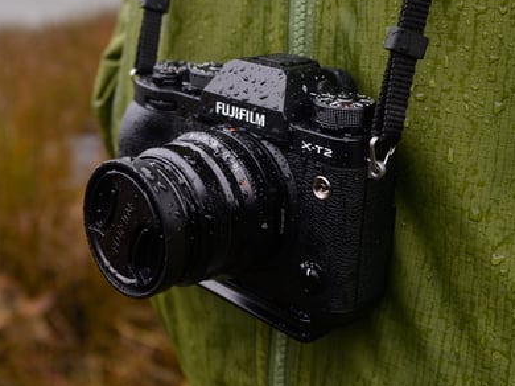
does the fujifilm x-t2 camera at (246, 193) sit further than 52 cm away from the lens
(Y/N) N
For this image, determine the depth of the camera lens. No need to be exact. approximately 33 cm
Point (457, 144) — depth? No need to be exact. approximately 31 cm
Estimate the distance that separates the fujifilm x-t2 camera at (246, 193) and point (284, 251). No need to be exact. approximately 3 cm
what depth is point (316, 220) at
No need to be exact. approximately 34 cm
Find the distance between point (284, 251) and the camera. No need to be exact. approximately 35 cm
